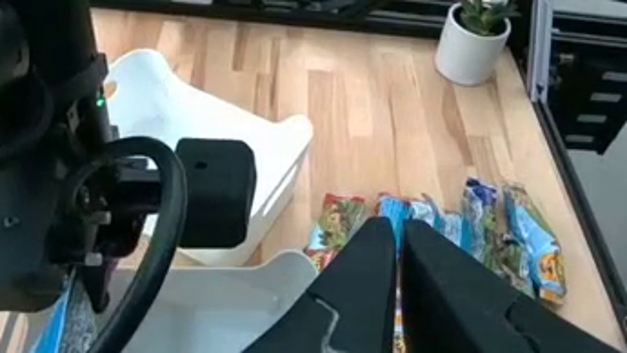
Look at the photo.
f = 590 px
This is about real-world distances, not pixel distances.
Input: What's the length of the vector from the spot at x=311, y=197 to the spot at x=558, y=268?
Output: about 23.4 cm
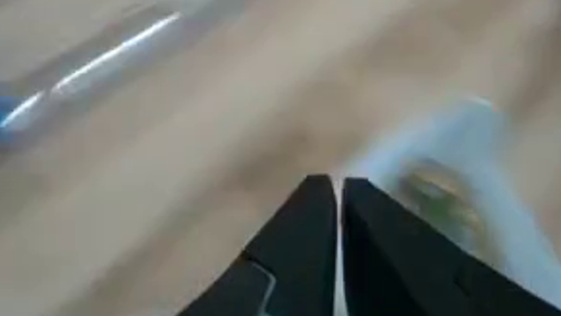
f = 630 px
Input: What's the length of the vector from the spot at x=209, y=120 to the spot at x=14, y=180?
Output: about 10.2 cm
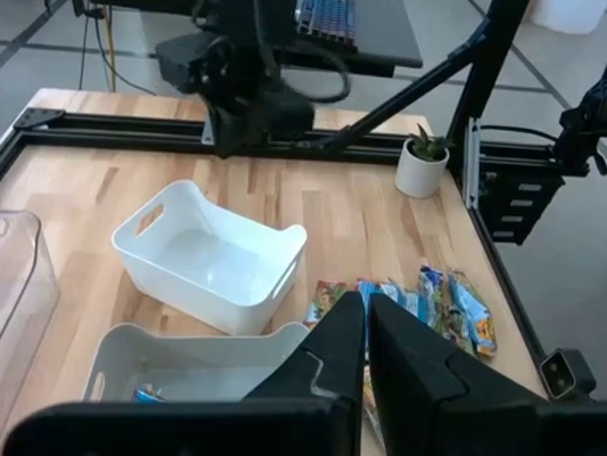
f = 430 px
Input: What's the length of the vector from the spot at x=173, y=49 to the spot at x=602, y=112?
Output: about 68.5 cm
